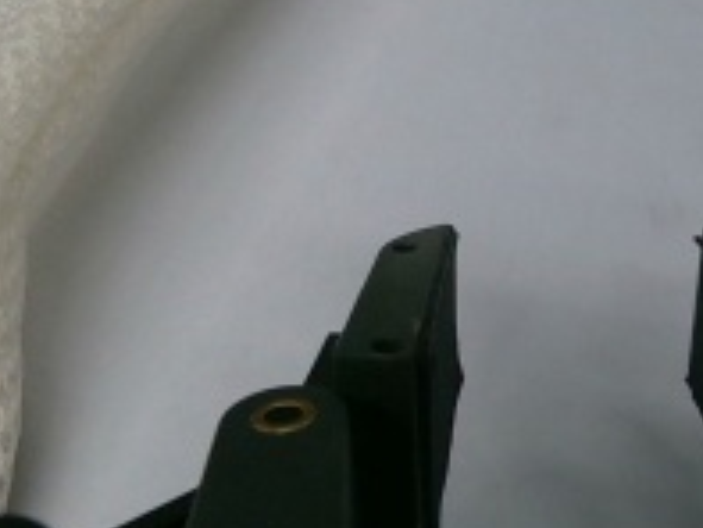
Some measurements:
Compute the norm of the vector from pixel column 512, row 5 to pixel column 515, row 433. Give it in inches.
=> Looks like 4.2 inches.
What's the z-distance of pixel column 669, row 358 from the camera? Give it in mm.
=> 120 millimetres.
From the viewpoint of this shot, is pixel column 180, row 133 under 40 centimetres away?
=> yep
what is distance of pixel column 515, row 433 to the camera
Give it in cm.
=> I'd say 12.1 centimetres.
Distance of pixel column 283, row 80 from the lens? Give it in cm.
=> Looks like 18.4 centimetres.
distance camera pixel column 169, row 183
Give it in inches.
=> Looks like 6.9 inches.
